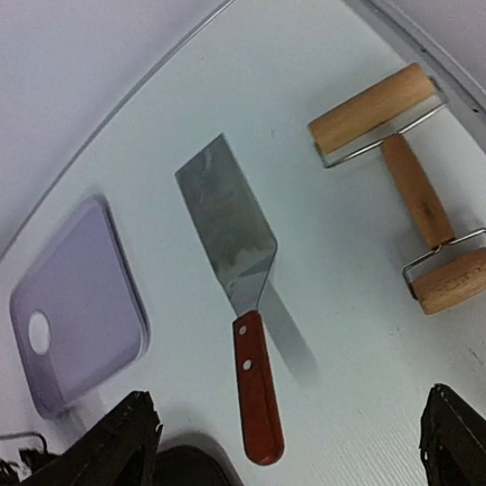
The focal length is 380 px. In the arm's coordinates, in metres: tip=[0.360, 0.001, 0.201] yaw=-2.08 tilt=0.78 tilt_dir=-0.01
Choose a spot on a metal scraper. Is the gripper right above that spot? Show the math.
Metal scraper: pixel (239, 243)
Going straight down, the gripper lands at: (404, 334)
Gap right in the image ≈ -0.146 m
Gap up in the image ≈ 0.082 m
Image right, in the arm's axes = (cos(yaw), sin(yaw)) = (cos(-2.08), sin(-2.08)) = (-0.487, -0.873)
Image up, in the arm's axes = (-sin(yaw), cos(yaw)) = (0.873, -0.487)
Move = gap right × image right + gap up × image up = -0.146 × (-0.487, -0.873) + 0.082 × (0.873, -0.487) = (0.143, 0.088) m
Goal = tip + move = (0.360, 0.001) + (0.143, 0.088) = (0.503, 0.089) m
Distance to move = √(0.143² + 0.088²) = 0.168 m
Lined up (within 0.02 m)? 0.168 ≥ 0.02, so no
